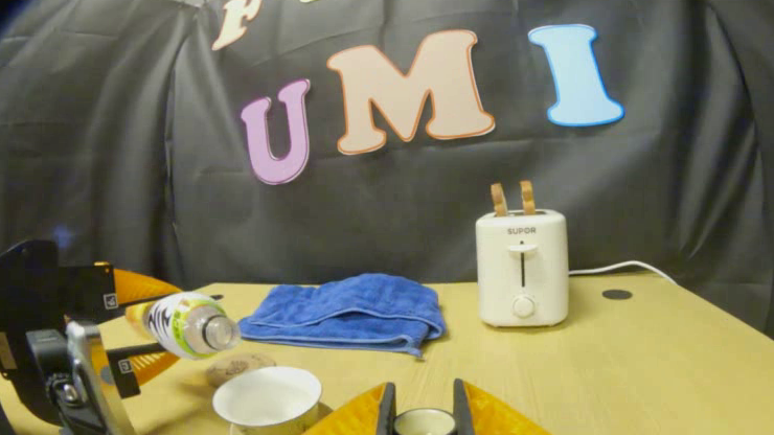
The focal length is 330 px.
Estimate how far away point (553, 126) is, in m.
0.64
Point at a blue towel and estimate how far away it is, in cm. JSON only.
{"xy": [372, 313], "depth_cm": 45.4}
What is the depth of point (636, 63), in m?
0.51
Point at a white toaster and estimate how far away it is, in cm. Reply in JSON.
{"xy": [522, 239], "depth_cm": 41.6}
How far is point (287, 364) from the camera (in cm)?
38.6
